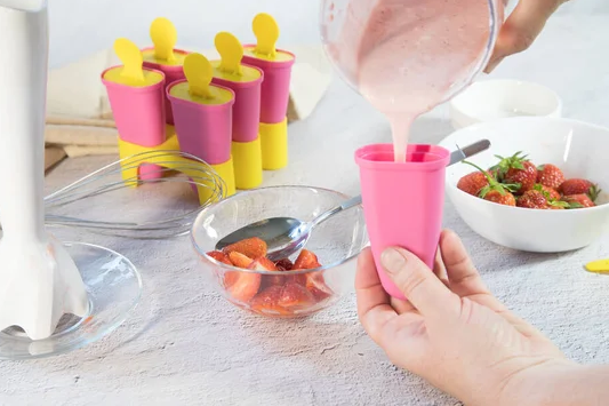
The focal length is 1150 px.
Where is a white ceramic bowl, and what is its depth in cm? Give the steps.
Location: (503, 102)
Opposite edges: (450, 106), (559, 97)
Size in the image = √((559 - 450)² + (106 - 97)²) = 109 px
True size ≈ 9.2 cm
Depth = focal length × true size / size in the image = 1150 × 9.2 / 109 = 97.1 cm
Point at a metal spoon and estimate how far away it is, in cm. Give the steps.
Location: (301, 231)
Opposite edges: (218, 249), (488, 146)
Size in the image = √((488 - 218)² + (249 - 146)²) = 289 px
True size ≈ 18.3 cm
Depth = focal length × true size / size in the image = 1150 × 18.3 / 289 = 72.8 cm
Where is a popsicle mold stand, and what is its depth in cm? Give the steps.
Location: (205, 103)
Opposite edges: (106, 87), (285, 114)
Size in the image = √((285 - 106)² + (114 - 87)²) = 181 px
True size ≈ 13.1 cm
Depth = focal length × true size / size in the image = 1150 × 13.1 / 181 = 83.2 cm
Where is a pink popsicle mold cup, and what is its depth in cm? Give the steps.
Location: (402, 201)
Opposite edges: (403, 299), (407, 148)
Size in the image = √((407 - 403)² + (299 - 148)²) = 151 px
True size ≈ 8.1 cm
Depth = focal length × true size / size in the image = 1150 × 8.1 / 151 = 61.7 cm
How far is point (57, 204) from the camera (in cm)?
84.0
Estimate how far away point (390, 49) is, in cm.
61.6
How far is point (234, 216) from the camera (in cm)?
74.9
